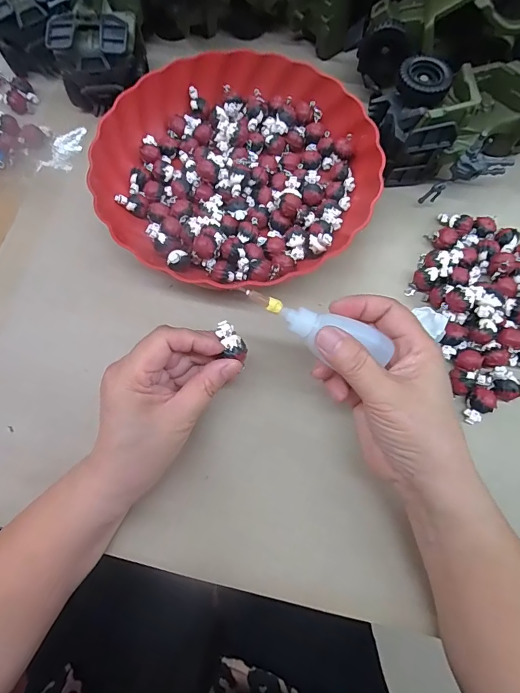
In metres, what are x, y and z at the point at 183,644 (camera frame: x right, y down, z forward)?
(-0.068, 0.262, 0.347)

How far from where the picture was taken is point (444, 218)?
36.2 cm

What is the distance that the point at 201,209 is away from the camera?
0.354 meters

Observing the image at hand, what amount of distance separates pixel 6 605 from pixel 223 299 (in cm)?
25.7

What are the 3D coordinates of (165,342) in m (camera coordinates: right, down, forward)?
(-0.058, -0.002, 0.239)

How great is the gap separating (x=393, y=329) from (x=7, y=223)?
361 mm

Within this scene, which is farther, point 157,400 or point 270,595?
point 270,595

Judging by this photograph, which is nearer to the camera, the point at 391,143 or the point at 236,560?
the point at 236,560

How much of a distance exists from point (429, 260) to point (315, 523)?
23.5 centimetres

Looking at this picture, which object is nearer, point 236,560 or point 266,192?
point 236,560

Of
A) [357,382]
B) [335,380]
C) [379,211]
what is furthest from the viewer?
[379,211]

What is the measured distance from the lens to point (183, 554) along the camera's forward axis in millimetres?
274

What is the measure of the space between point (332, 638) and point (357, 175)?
42.5 cm

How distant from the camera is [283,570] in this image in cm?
27.6

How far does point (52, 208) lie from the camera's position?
0.366 meters

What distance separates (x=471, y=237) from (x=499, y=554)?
0.260 metres

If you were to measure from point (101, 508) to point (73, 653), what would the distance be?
8.33 inches

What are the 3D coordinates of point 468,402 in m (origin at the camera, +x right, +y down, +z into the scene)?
(0.162, 0.043, 0.310)

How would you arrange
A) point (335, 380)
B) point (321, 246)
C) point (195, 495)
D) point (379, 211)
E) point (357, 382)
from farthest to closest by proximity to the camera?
point (379, 211) → point (321, 246) → point (195, 495) → point (335, 380) → point (357, 382)

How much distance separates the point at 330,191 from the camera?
0.361 meters

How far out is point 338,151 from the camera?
1.186 ft

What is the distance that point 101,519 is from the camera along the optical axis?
250 millimetres

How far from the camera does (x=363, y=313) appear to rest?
0.832 feet
